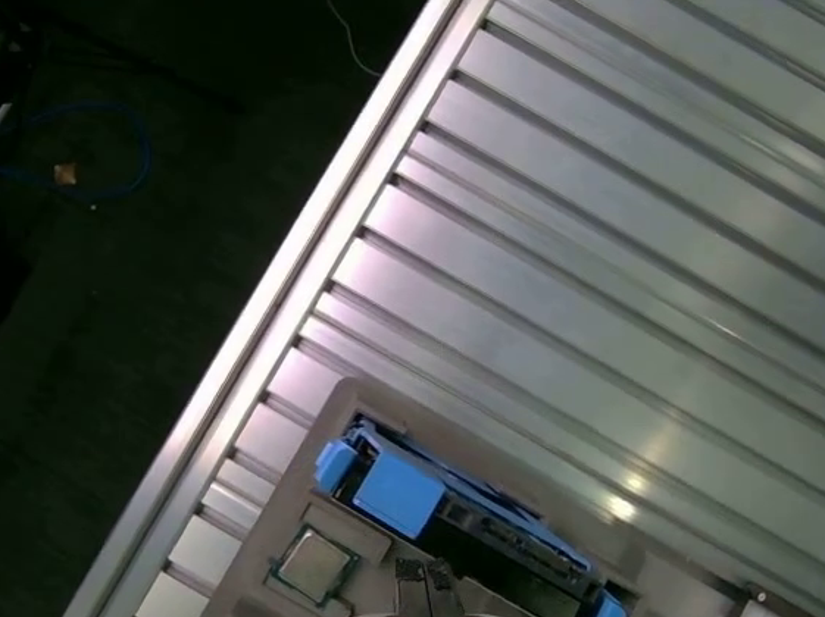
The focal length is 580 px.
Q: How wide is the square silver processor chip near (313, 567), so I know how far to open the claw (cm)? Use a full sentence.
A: The true width of the square silver processor chip near (313, 567) is 3.3 cm.
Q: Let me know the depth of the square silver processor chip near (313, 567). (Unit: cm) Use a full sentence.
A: Seen from the camera, the square silver processor chip near (313, 567) lies at a depth of 33.5 cm.
